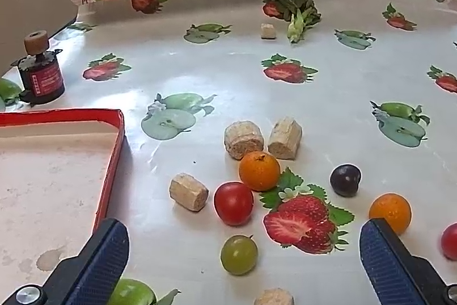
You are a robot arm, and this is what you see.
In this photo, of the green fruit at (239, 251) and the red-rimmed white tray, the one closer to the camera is the green fruit.
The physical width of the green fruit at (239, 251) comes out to 25 mm.
